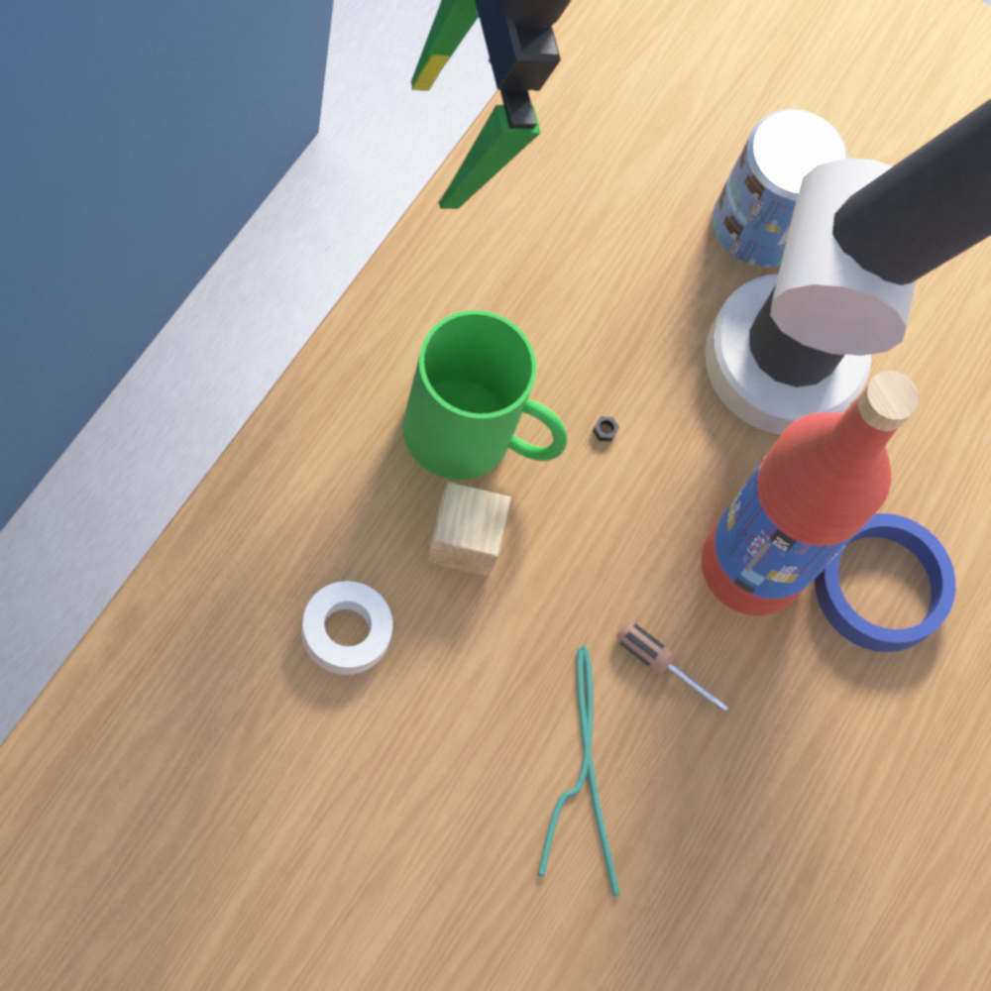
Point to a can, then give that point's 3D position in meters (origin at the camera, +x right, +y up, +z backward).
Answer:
(771,183), at (0.193, 0.218, -1.381)

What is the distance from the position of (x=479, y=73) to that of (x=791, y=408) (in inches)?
46.48

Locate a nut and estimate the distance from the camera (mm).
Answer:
(608, 422), 1413 mm

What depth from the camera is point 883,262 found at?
123.2 cm

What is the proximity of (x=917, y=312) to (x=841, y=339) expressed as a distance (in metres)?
0.209

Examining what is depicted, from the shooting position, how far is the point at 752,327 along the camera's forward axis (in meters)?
1.411

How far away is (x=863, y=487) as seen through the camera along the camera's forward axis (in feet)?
3.898

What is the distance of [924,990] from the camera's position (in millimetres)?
1306

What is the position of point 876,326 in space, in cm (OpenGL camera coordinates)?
(24.6, 10.9, -127.4)

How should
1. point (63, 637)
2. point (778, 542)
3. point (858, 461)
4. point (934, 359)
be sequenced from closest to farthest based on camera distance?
1. point (858, 461)
2. point (778, 542)
3. point (934, 359)
4. point (63, 637)

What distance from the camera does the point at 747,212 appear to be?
4.663 feet

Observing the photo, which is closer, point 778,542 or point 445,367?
point 778,542

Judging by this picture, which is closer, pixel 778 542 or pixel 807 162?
pixel 778 542

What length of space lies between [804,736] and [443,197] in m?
0.441

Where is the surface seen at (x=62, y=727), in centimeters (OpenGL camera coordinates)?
(-28.2, -15.1, -128.6)

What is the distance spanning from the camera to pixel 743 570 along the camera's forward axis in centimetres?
132.1

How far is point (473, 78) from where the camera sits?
246.1 centimetres

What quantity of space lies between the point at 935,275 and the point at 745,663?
0.351 metres

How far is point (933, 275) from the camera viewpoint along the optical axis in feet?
4.922
